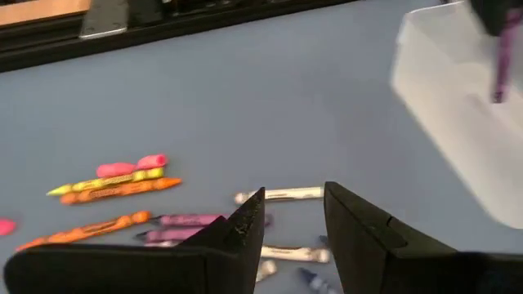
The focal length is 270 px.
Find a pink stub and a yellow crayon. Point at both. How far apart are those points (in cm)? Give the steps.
Pink stub: at (153, 162), depth ≈ 22.1 cm
Yellow crayon: at (139, 175), depth ≈ 21.6 cm
Gap across the image ≈ 1.5 cm
Depth gap = 22.1 - 21.6 = 0.5 cm
Straight-line distance = sqrt(gap across the image^2 + depth gap^2) = sqrt(1.5^2 + 0.5^2) = 1.6 cm
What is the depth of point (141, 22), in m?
0.318
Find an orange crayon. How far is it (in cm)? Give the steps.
Location: (80, 233)
Edge pixels: (16, 250), (151, 214)
Span in the image = sqrt((151 - 16)^2 + (250 - 214)^2) = 140 px
Actual span ≈ 10.0 cm
Depth = focal length * actual span / span in the image = 270 * 10.0 / 140 = 19.3 cm
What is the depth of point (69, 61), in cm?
31.3
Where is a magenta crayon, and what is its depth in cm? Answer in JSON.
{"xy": [169, 220], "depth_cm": 19.4}
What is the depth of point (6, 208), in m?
0.212
